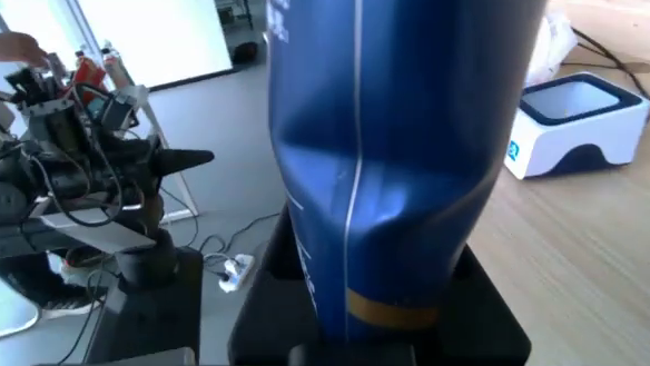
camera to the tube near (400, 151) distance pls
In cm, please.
4.8 centimeters
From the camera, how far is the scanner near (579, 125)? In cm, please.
32.2 centimeters
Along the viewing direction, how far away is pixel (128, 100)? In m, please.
0.414 meters
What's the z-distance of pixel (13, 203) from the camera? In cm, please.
41.6 centimeters
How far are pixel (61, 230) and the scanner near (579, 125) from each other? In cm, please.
56.8 centimeters
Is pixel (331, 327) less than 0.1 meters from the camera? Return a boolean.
true
